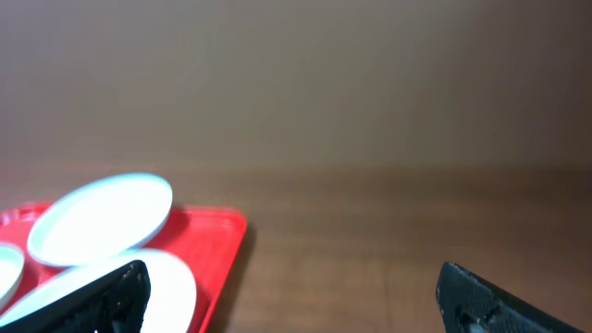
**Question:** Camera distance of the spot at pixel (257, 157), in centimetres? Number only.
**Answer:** 63.1

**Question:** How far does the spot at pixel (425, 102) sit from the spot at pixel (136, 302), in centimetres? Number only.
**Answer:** 55.3

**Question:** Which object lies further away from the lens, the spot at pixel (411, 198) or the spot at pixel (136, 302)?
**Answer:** spot at pixel (411, 198)

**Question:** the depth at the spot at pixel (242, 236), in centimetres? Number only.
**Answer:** 39.3

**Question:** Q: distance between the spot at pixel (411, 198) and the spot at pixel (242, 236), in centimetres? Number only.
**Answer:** 27.4

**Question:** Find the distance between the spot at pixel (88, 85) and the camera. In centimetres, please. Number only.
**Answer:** 61.0

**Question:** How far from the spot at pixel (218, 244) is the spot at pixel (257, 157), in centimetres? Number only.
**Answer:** 26.7

